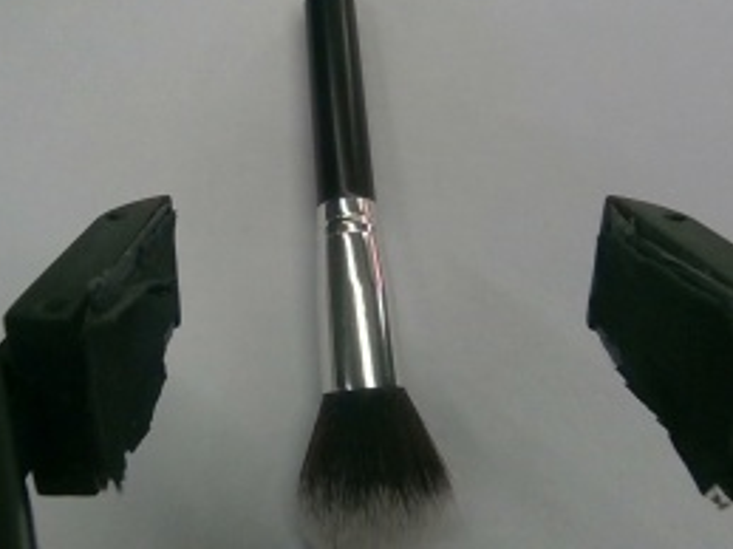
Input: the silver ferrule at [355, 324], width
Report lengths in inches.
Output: 0.6
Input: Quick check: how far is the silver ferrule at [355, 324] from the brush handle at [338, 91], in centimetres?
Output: 6.9
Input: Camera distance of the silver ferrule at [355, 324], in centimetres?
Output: 15.5
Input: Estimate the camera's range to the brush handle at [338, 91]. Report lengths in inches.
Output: 7.2
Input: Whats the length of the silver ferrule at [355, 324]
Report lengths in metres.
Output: 0.050
